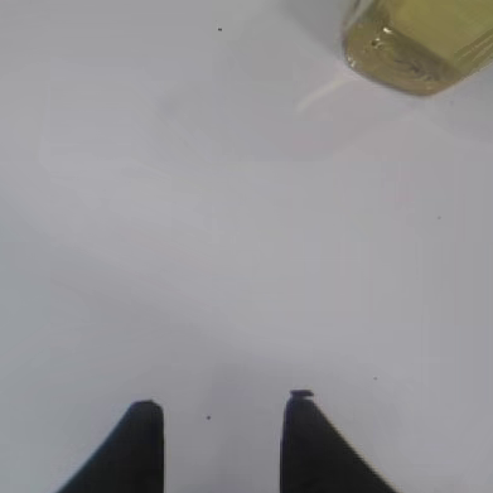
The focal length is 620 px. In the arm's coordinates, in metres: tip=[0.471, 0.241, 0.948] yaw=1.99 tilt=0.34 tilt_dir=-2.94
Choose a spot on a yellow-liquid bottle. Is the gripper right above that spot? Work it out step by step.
Yellow-liquid bottle: at (417, 47)
Where the gripper would land: (189, 334)
Gap right in the image ≈ 0.097 m
Gap up in the image ≈ 0.129 m
Image right, in the arm's axes = (cos(yaw), sin(yaw)) = (cos(1.99), sin(1.99)) = (-0.407, 0.913)
Image up, in the arm's axes = (-sin(yaw), cos(yaw)) = (-0.913, -0.407)
Move = gap right × image right + gap up × image up = 0.097 × (-0.407, 0.913) + 0.129 × (-0.913, -0.407) = (-0.157, 0.036) m
Target = tip + move = (0.471, 0.241) + (-0.157, 0.036) = (0.314, 0.277) m
Distance to move = √((-0.157)² + 0.036²) = 0.161 m
Lined up (within 0.02 m)? 0.161 ≥ 0.02, so no
